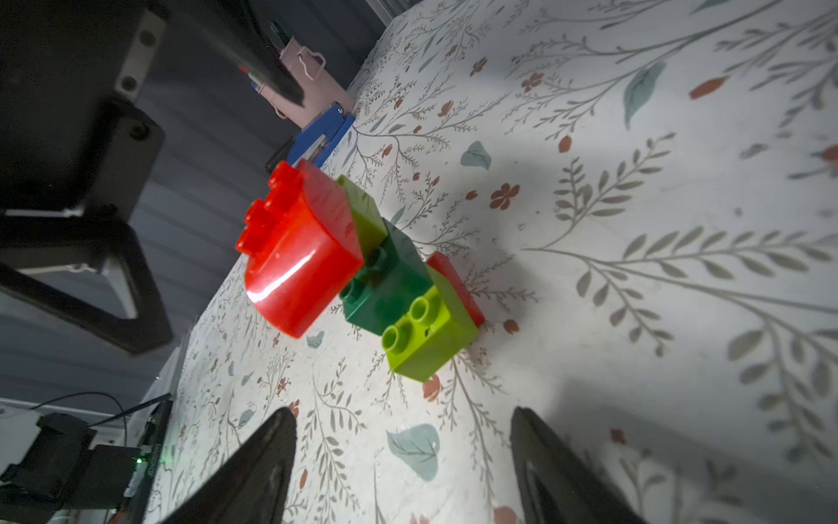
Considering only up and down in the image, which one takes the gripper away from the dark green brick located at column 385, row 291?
Down
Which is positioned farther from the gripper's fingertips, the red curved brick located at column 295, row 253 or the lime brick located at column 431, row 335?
The red curved brick
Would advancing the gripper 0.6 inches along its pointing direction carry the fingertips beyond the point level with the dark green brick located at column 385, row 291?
Nope
